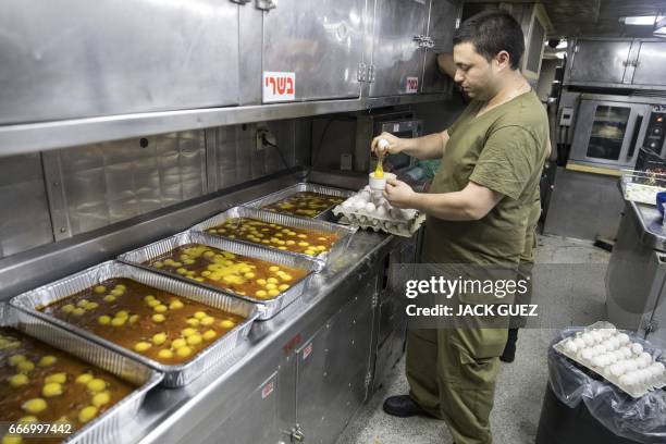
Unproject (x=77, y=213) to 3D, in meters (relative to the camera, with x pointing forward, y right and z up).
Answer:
(1.51, -0.88, 0.03)

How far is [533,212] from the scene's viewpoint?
7.40ft

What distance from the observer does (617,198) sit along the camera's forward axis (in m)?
4.69

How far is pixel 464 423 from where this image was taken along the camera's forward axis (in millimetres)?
1941

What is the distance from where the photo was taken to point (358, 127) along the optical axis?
2.67 meters

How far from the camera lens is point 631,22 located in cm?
375

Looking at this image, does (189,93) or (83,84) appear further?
(189,93)

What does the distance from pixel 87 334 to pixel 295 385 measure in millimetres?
667

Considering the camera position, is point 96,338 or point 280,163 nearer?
point 96,338

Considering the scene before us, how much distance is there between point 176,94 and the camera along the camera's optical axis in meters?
1.18

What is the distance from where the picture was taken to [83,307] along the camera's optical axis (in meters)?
1.35

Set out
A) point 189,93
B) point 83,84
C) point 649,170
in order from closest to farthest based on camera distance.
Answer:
point 83,84
point 189,93
point 649,170

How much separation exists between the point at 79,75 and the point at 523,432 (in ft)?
7.89

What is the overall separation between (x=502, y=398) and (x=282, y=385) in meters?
1.60

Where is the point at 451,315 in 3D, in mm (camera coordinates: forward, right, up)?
(1889, 507, -399)

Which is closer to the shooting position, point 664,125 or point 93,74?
point 93,74

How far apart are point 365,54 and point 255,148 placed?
76 centimetres

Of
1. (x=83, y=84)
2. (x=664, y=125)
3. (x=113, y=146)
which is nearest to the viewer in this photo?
(x=83, y=84)

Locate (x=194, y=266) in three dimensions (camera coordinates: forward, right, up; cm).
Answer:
(166, -52, -17)

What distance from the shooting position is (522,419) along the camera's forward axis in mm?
2301

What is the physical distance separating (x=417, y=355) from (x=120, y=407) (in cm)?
162

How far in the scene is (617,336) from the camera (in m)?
1.96

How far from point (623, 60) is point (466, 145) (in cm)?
415
